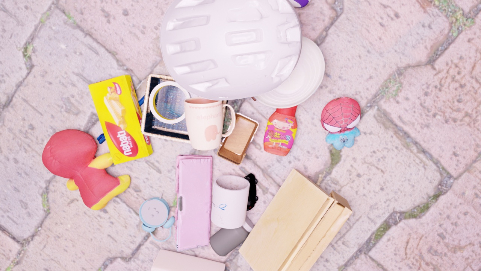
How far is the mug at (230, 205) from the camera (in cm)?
82.6
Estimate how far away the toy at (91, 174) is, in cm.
84.5
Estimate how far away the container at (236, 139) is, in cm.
82.5
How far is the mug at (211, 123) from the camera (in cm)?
74.8
